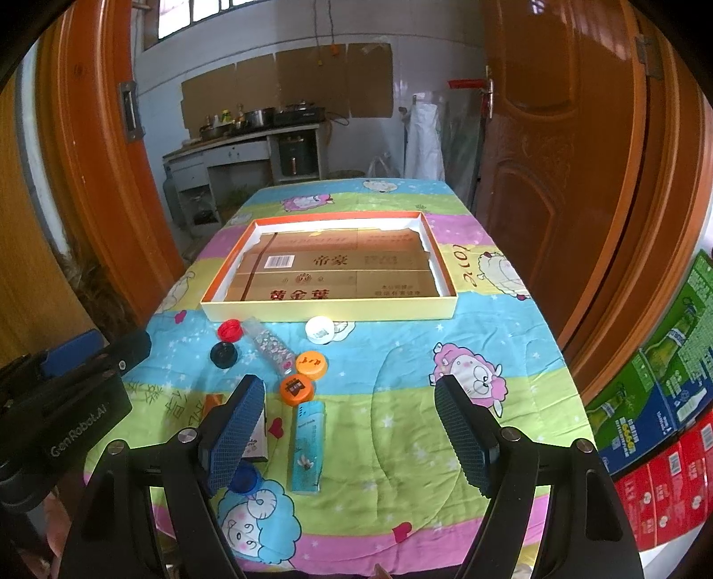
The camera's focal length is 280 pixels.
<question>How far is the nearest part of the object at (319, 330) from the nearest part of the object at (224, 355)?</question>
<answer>Roughly 77 mm</answer>
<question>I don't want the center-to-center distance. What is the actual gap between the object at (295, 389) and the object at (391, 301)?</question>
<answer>Roughly 74 mm</answer>
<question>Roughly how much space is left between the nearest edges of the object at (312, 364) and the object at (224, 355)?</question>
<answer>Roughly 68 mm</answer>
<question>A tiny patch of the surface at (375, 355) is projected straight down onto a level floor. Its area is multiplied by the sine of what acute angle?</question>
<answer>Roughly 90 deg</answer>
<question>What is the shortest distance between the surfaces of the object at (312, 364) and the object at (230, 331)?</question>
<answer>Roughly 81 mm</answer>
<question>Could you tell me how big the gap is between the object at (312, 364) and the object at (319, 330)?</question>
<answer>Roughly 21 mm</answer>
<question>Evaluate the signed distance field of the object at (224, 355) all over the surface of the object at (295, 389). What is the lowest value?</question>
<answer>Roughly 65 mm</answer>
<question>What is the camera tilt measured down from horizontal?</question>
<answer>Roughly 39 deg</answer>
